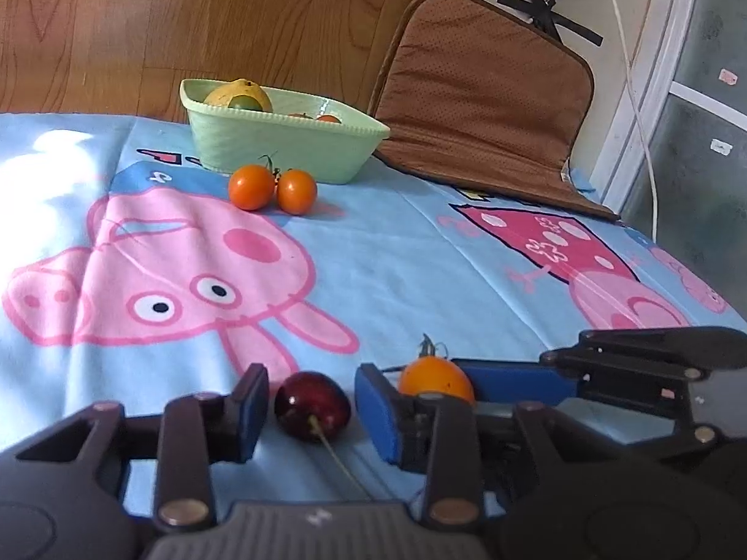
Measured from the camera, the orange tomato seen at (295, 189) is 29.4 centimeters away.
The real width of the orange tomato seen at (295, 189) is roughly 2.6 centimeters.
